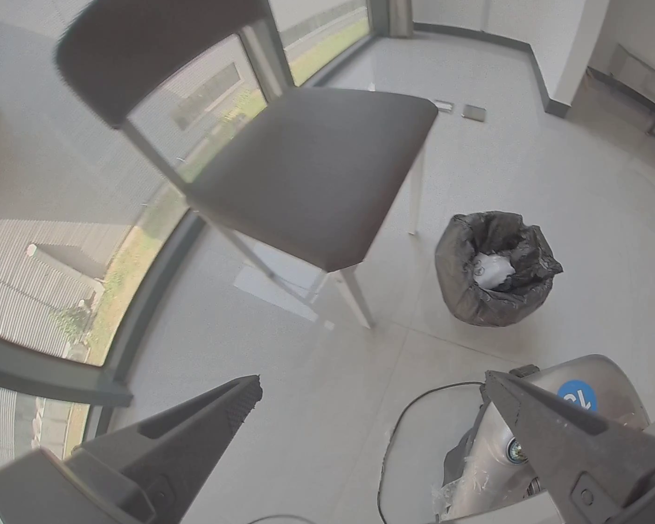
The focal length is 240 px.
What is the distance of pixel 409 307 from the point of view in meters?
0.664

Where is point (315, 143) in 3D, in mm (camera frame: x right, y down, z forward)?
(-24, -199, 383)

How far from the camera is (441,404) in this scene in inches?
20.80

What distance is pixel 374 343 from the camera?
2.117 feet

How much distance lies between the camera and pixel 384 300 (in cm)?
69.2

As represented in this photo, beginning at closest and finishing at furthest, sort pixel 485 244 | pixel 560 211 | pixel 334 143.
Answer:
pixel 334 143 → pixel 485 244 → pixel 560 211

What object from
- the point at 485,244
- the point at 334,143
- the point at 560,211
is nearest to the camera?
the point at 334,143

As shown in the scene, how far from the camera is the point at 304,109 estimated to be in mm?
441

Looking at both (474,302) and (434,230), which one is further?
(434,230)

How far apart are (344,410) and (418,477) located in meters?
0.268

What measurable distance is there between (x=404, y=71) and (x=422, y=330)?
160.7 centimetres

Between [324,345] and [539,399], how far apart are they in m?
0.662

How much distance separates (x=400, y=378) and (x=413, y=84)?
1.529 m

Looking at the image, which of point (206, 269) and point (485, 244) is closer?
point (485, 244)

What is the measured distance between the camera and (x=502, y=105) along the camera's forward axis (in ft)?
3.165

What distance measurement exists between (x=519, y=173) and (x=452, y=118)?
0.445 metres

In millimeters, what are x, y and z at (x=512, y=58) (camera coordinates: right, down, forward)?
(1430, -1682, 1215)

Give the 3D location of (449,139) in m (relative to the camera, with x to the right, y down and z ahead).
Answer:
(0.528, -0.551, 0.917)

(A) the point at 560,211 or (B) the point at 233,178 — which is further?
(A) the point at 560,211

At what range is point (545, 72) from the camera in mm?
900

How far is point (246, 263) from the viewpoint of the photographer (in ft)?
2.854

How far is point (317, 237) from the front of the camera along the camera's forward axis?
12.39 inches

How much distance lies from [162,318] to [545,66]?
2539 mm
